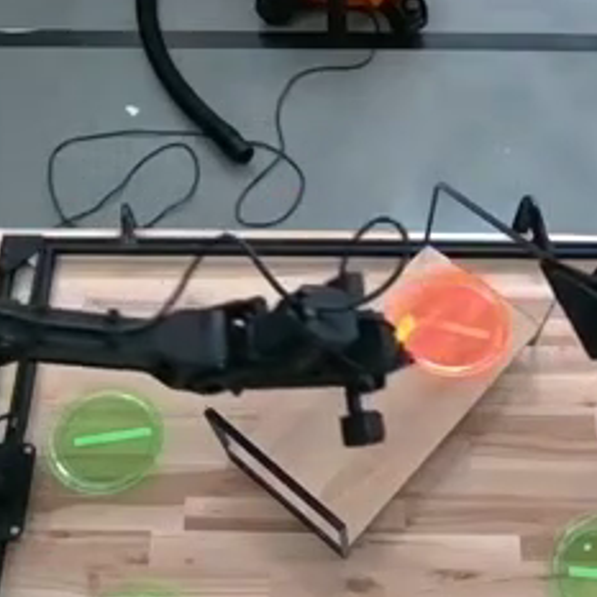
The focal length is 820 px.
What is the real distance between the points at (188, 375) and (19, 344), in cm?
14.9
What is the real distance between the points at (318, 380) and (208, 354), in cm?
12.8
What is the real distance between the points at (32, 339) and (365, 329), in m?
0.306
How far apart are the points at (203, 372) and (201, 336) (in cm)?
3.3
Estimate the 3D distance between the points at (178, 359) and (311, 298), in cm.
13.2
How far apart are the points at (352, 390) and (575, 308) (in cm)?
25.6
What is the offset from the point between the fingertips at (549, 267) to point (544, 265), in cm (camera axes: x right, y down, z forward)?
-0.1, -0.4, 1.3
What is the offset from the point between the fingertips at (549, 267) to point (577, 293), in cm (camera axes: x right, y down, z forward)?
1.9, 2.4, -1.6
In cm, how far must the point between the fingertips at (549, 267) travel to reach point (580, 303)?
4.2
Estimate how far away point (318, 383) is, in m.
0.826
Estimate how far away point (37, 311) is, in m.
0.695
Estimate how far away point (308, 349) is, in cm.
74.1
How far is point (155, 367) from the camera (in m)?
0.748
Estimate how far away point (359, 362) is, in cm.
79.8
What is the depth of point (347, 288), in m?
0.851
